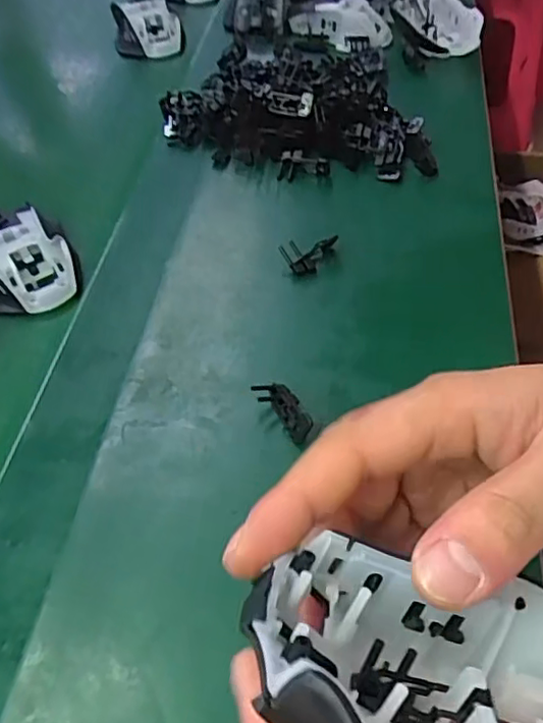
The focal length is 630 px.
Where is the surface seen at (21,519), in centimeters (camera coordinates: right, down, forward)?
(-13.3, 8.5, 33.9)

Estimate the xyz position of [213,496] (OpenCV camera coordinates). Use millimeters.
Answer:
(-32, 76, 351)

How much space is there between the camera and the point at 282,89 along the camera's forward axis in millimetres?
549

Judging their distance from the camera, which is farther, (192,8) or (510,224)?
(510,224)

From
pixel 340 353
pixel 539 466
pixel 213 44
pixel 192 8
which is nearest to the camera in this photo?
pixel 539 466

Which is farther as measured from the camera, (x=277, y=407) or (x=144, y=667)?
(x=277, y=407)

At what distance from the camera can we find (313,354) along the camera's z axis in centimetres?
41.4

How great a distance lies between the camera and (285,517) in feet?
0.593

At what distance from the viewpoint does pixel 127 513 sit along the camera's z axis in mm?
342

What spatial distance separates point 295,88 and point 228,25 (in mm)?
181

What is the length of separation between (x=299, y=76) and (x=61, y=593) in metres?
0.470

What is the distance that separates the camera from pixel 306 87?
0.559m

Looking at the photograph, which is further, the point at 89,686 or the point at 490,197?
the point at 490,197

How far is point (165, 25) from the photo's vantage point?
0.673 metres

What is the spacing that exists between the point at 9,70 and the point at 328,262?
2.825 ft

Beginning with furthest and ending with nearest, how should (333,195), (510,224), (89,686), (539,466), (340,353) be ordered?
(510,224) → (333,195) → (340,353) → (89,686) → (539,466)

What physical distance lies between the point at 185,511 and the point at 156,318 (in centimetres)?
14.6

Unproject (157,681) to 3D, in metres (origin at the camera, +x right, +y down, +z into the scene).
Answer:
(-0.053, 0.149, 0.289)

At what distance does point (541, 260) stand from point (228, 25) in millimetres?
776

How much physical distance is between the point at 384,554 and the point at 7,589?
221mm

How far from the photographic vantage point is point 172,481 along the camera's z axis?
356mm

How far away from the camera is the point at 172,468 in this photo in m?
0.361

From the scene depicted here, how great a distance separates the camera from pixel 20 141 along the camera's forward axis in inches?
46.30
